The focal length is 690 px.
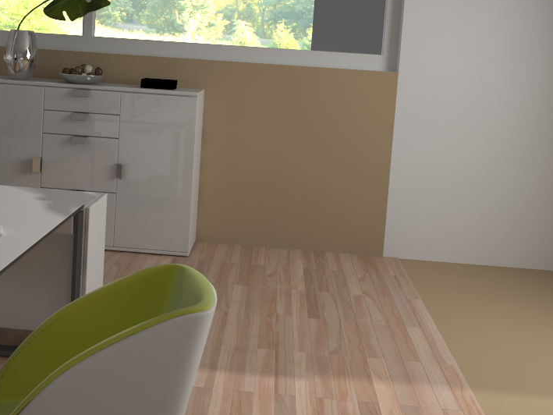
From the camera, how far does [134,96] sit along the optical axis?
172 inches

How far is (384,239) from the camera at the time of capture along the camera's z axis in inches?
196

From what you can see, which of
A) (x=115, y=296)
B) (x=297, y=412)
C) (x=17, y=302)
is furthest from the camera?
(x=17, y=302)

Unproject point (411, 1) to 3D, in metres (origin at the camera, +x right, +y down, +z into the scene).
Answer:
(0.93, -1.40, 4.58)

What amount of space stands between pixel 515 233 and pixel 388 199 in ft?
3.01

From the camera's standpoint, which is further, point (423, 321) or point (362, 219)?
point (362, 219)

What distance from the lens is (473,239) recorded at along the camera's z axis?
4.96 meters

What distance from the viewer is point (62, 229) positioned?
2.95 meters

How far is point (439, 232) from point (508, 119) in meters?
0.92

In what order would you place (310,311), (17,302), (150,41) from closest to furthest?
1. (17,302)
2. (310,311)
3. (150,41)

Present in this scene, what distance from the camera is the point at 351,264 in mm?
4756

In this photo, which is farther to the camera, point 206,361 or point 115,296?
point 206,361

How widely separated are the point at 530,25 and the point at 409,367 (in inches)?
102

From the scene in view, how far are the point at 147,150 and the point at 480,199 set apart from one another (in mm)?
2326

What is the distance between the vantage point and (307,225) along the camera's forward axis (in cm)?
495

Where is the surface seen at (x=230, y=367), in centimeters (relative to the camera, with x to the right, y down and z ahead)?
(-21, 70, 319)

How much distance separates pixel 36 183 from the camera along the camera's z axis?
4514mm

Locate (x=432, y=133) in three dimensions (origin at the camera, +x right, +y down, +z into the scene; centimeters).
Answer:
(108, -52, 479)

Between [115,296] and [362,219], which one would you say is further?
[362,219]

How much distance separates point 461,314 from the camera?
4.05 meters

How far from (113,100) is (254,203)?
4.07ft

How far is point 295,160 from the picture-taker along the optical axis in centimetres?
485

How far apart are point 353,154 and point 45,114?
2111 mm
